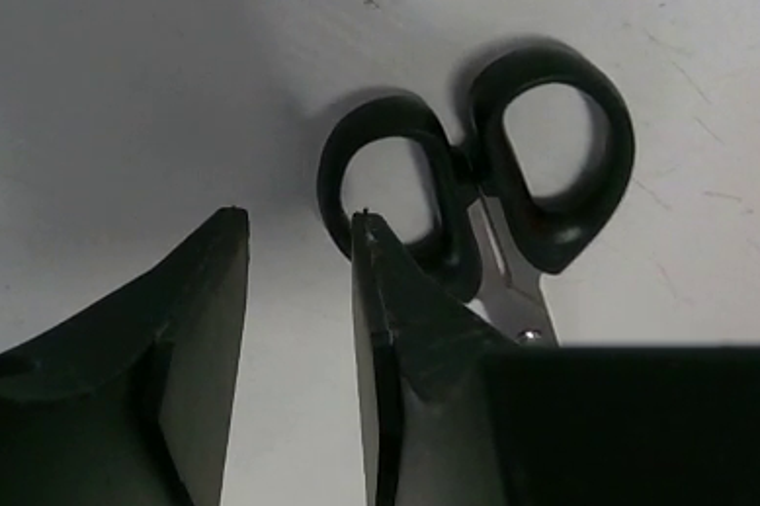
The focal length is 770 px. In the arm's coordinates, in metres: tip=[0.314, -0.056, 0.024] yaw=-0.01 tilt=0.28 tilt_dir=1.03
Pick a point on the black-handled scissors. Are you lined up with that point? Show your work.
Black-handled scissors: pixel (489, 247)
Spot straight below the gripper: (290, 180)
Gap right in the image: about 0.045 m
Gap up in the image: about -0.025 m
Image right, in the arm's axes = (cos(yaw), sin(yaw)) = (cos(-0.01), sin(-0.01)) = (1.000, -0.010)
Image up, in the arm's axes = (-sin(yaw), cos(yaw)) = (0.010, 1.000)
Move = gap right * image right + gap up * image up = 0.045 * (1.000, -0.010) + (-0.025) * (0.010, 1.000) = (0.045, -0.025) m
New position = tip + move = (0.314, -0.056) + (0.045, -0.025) = (0.359, -0.081) m
Distance to move = sqrt(0.045^2 + (-0.025)^2) = 0.051 m
Lined up (within 0.02 m)? 0.051 >= 0.02, so no
